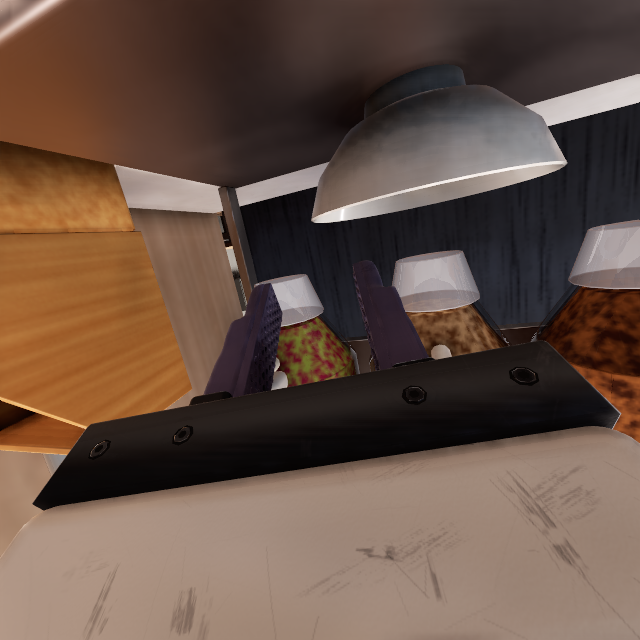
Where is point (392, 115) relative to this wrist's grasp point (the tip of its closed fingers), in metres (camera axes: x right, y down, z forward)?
(0.039, -0.089, -0.002)

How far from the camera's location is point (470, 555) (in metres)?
0.037

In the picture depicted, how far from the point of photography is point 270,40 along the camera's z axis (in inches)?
4.59

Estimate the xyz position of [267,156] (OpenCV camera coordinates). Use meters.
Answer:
(-0.046, -0.142, 0.255)

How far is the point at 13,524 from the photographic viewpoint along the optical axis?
0.311 m

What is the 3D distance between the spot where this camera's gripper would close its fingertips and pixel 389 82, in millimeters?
127

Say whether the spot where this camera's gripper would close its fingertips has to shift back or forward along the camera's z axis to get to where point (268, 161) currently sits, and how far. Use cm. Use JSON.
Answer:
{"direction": "forward", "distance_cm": 11.8}

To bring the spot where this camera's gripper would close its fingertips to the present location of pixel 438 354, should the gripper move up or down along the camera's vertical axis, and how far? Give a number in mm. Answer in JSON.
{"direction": "down", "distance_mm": 37}

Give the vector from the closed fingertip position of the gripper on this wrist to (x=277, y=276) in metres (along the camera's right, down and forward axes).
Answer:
(-0.281, -0.274, 1.800)

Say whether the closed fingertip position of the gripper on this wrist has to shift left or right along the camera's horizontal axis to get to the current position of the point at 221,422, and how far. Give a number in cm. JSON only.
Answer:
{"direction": "left", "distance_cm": 2.0}

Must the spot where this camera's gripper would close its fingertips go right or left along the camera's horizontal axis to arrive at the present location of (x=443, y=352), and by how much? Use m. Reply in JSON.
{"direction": "right", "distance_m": 0.079}

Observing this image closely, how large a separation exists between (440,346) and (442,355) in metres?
0.015

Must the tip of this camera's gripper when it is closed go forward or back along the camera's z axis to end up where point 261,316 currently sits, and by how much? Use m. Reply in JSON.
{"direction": "back", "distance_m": 0.028}

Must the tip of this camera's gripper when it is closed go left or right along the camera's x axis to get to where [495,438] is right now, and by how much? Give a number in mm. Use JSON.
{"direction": "right", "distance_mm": 32}

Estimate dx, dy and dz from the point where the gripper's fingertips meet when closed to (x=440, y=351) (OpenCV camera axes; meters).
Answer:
(0.078, 0.035, 0.031)

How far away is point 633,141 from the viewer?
4.222ft

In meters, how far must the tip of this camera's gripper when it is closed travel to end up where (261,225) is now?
1.863

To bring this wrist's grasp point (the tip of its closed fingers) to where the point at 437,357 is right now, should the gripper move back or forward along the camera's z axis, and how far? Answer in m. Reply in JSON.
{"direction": "forward", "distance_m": 0.026}
